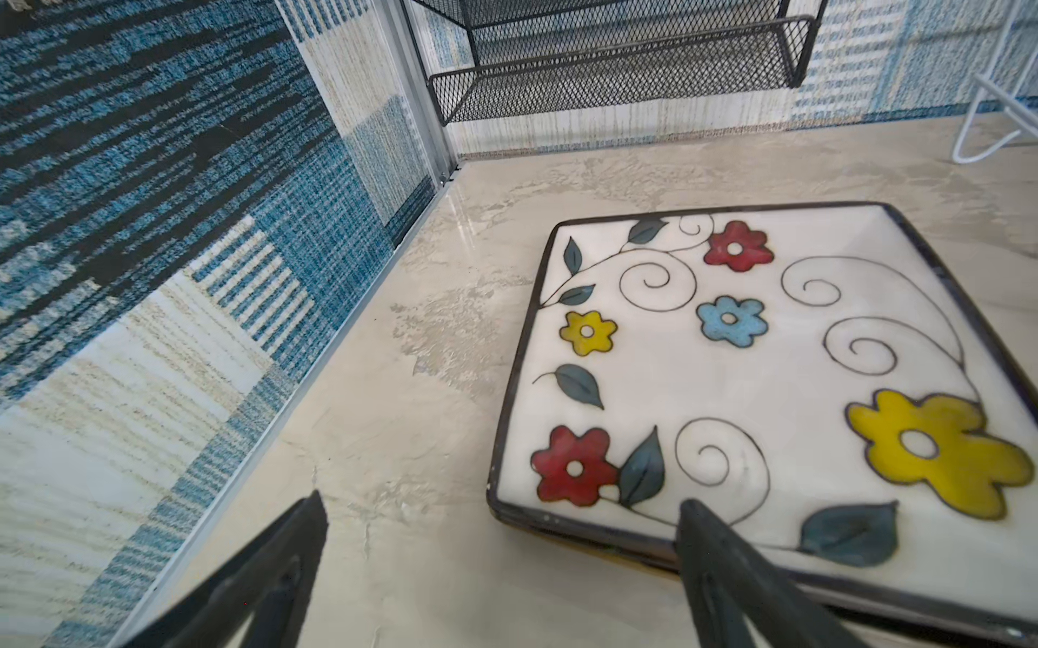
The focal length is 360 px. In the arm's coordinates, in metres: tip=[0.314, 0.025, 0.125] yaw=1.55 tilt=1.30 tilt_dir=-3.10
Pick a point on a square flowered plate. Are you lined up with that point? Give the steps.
Square flowered plate: pixel (762, 360)
Where the gripper would land if lowered vertically: (545, 615)
Gap right in the picture ≈ 0.126 m
Gap up in the picture ≈ 0.086 m
Picture right, in the arm's axes = (cos(yaw), sin(yaw)) = (cos(1.55), sin(1.55)) = (0.021, 1.000)
Picture up, in the arm's axes = (-sin(yaw), cos(yaw)) = (-1.000, 0.021)
Move = gap right × picture right + gap up × picture up = 0.126 × (0.021, 1.000) + 0.086 × (-1.000, 0.021) = (-0.083, 0.128) m
Target = tip + move = (0.314, 0.025) + (-0.083, 0.128) = (0.231, 0.153) m
Length of the move = √((-0.083)² + 0.128²) = 0.153 m
Lined up (within 0.02 m)? 0.153 ≥ 0.02, so no
